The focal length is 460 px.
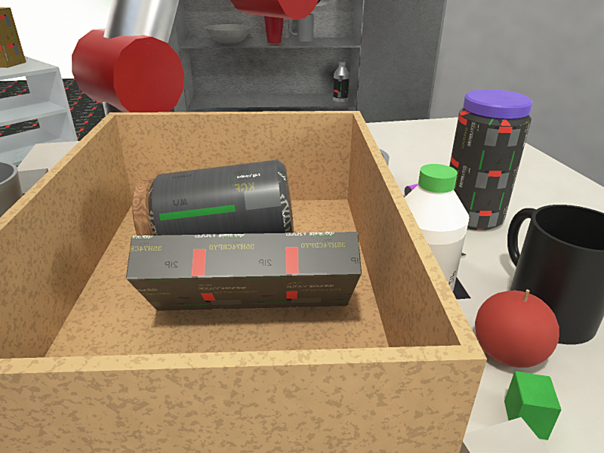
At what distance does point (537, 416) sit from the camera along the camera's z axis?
12.10 inches

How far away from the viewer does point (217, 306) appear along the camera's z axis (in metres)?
0.419

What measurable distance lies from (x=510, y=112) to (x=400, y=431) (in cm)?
36.5

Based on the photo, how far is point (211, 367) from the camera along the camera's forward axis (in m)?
0.215

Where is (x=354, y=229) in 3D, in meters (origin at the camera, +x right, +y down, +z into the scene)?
(0.062, 0.004, 0.549)

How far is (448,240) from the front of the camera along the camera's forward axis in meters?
0.384

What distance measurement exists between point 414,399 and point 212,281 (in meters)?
0.179

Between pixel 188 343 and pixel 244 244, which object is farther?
pixel 188 343

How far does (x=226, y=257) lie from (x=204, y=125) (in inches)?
10.11

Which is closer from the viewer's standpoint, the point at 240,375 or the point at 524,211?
the point at 240,375

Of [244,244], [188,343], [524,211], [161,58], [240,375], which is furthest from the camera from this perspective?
[161,58]

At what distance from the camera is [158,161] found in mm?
576

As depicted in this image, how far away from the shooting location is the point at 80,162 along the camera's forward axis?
0.447 m

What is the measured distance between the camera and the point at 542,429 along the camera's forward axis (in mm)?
312

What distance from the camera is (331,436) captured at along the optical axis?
0.245 meters

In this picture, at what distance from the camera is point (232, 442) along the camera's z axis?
0.801ft

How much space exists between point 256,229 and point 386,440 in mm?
215

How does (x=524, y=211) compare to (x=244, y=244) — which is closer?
(x=244, y=244)

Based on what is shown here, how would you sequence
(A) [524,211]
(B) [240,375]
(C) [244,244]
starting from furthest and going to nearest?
(A) [524,211] > (C) [244,244] > (B) [240,375]

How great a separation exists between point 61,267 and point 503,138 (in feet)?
1.485

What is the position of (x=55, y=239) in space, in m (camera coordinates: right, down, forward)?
(-0.211, 0.011, 0.396)

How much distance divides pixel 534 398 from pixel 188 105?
188.6cm

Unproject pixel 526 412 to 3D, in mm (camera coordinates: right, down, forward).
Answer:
(149, 124, 307)
